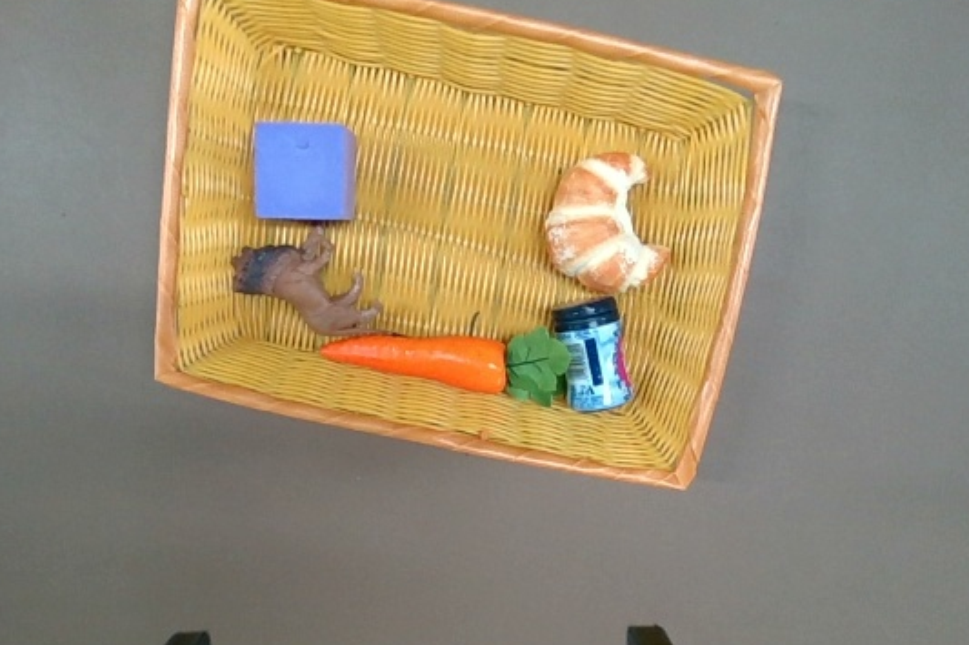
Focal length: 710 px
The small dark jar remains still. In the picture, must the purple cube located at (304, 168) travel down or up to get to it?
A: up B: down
B

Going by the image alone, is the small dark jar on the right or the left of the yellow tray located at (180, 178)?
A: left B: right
B

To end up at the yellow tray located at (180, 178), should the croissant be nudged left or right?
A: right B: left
B

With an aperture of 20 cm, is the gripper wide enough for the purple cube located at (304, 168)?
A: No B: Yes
B

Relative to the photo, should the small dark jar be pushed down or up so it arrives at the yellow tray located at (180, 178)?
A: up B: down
A

